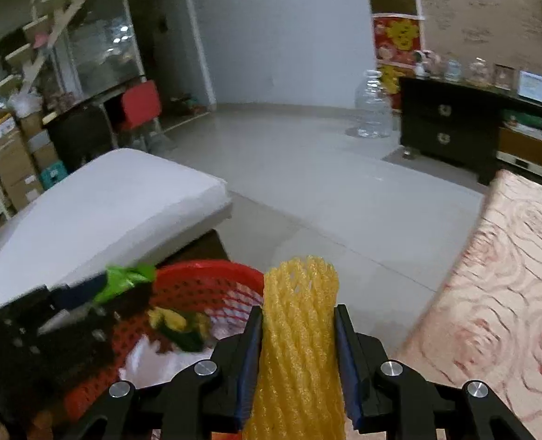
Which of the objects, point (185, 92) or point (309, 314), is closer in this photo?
point (309, 314)

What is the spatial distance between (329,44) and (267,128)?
83.6cm

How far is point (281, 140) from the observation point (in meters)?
1.944

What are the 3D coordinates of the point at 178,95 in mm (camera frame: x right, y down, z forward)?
(-1441, -1916, 3981)

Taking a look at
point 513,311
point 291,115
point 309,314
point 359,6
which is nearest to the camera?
point 309,314

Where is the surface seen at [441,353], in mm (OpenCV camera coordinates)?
(147, 115, 199)

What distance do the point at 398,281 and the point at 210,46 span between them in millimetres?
3330

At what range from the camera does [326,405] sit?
86 mm

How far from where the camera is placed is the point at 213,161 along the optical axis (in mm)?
1899

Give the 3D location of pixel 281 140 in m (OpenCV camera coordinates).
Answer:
(0.065, -0.546, 1.926)

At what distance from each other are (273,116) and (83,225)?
2.261m

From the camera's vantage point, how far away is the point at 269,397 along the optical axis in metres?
0.091

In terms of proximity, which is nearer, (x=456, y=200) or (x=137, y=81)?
(x=456, y=200)

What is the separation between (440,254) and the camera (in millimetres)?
810

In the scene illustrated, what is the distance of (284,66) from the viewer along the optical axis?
2.306m

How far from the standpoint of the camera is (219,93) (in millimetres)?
3324

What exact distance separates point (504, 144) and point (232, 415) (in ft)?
4.590

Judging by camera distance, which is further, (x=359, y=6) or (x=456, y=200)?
(x=359, y=6)

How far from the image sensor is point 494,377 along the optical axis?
161 mm

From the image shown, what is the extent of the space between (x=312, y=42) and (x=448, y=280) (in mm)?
2231

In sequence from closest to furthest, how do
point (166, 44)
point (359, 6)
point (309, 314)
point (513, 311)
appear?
point (309, 314) → point (513, 311) → point (359, 6) → point (166, 44)

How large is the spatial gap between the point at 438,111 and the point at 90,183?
138.4cm

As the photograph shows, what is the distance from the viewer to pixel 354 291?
78.1 cm
